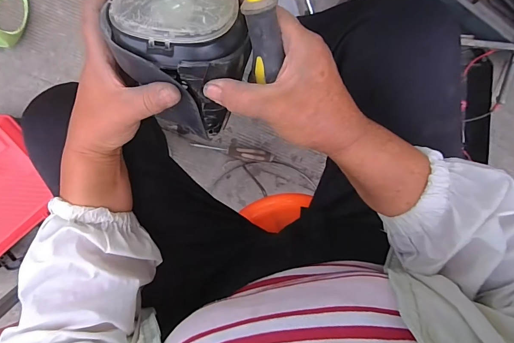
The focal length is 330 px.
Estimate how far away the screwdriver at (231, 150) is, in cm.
85.1
